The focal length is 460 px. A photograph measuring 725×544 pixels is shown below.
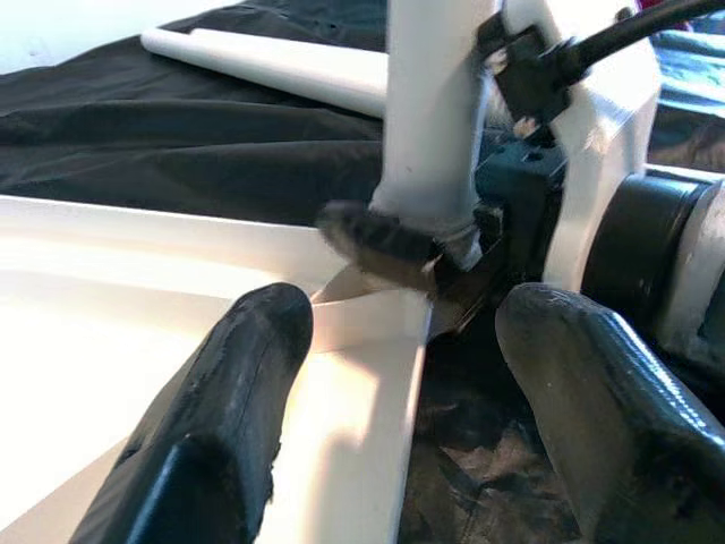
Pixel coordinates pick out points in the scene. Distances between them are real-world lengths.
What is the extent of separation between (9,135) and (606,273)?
44.6 cm

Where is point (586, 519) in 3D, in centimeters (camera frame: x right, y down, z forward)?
(3.2, 3.7, 6.9)

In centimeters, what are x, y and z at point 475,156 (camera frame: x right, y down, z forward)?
(3.6, -3.9, 15.7)

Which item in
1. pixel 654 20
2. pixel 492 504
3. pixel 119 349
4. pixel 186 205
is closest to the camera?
pixel 654 20

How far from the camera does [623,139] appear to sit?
11.7cm

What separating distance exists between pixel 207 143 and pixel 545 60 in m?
0.292

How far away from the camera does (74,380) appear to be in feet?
0.623

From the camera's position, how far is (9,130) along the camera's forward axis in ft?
1.223

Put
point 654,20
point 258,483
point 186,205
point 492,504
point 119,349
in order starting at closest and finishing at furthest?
point 258,483, point 654,20, point 492,504, point 119,349, point 186,205

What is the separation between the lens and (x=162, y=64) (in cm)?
47.6

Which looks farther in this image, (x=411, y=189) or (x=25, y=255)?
(x=25, y=255)

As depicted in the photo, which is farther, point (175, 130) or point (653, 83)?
point (175, 130)

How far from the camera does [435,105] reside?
144mm

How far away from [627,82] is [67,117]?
401 mm

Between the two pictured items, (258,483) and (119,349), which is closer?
(258,483)

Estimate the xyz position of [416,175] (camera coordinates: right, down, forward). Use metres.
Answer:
(0.016, -0.033, 0.159)

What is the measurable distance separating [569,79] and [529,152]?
31 mm

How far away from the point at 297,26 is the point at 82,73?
25.4 cm

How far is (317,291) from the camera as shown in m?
0.186

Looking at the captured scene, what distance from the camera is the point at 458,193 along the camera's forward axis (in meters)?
0.158

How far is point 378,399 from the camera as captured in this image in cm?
16.5

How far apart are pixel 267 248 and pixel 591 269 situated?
5.23 inches

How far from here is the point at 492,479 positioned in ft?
0.506
